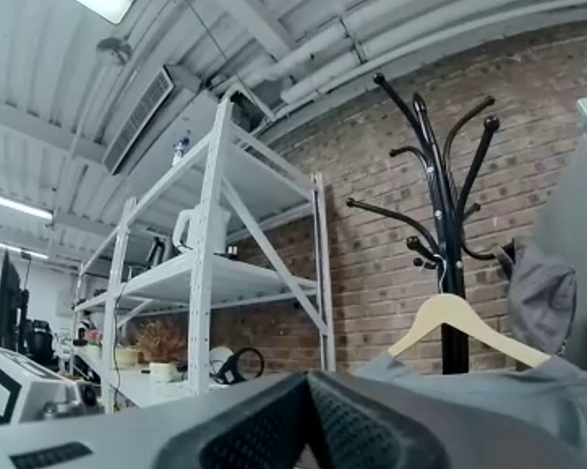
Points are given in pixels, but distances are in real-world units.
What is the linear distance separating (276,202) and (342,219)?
0.36m

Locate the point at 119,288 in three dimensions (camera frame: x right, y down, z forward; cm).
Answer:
(-90.3, 26.4, 110.6)

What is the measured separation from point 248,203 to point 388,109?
0.93 m

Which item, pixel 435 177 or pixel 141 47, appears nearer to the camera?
pixel 435 177

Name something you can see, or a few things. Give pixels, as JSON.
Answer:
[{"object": "hanger", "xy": [451, 322]}]

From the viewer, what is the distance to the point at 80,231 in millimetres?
3471

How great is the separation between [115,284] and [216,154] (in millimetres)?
1052

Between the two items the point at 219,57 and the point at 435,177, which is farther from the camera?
the point at 219,57

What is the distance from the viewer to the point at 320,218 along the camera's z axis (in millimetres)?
1193

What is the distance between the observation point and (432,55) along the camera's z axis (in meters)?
1.13

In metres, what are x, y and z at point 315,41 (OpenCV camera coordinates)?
(0.102, -0.980, 1.075)

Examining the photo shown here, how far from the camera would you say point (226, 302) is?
1502 mm

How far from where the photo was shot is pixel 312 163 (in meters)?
1.48

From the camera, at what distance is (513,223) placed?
0.73 meters

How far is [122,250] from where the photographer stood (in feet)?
4.27

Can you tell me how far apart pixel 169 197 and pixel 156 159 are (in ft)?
3.55

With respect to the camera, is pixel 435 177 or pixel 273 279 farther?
pixel 273 279

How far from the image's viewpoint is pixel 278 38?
1.23 metres
